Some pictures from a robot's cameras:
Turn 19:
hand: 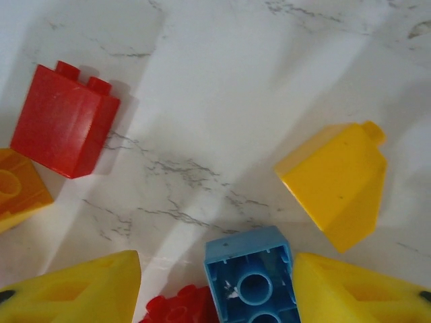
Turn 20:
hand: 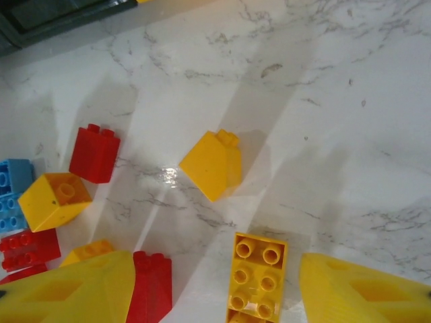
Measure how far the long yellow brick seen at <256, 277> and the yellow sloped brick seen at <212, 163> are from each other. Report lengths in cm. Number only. 7.1
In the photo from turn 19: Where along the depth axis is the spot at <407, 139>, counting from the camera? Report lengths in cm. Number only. 10.7
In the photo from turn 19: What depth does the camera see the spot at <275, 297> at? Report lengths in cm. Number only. 10.2
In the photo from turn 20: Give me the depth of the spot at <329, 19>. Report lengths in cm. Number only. 16.0
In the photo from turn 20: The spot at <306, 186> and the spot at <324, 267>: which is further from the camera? spot at <306, 186>
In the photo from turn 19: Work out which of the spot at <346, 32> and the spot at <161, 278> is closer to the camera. spot at <346, 32>
